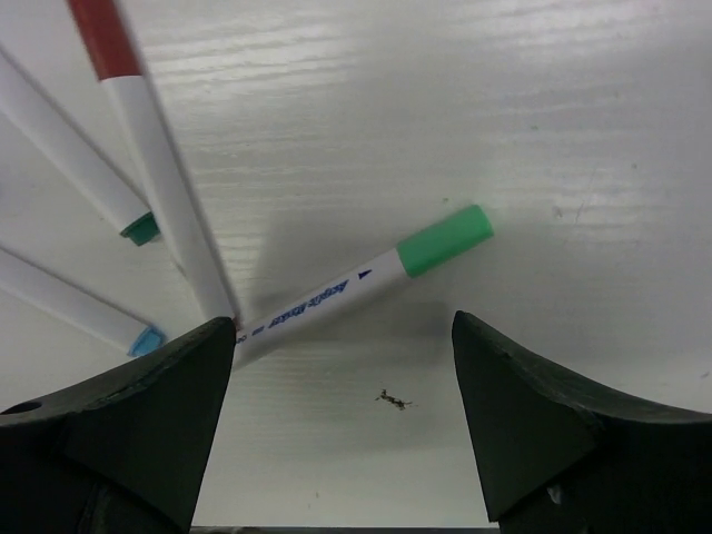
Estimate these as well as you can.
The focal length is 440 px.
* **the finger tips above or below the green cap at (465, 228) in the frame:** Below.
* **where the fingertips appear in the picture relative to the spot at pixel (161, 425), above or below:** Above.
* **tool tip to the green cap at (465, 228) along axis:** 2 cm.
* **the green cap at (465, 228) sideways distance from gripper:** Right by 4 cm.
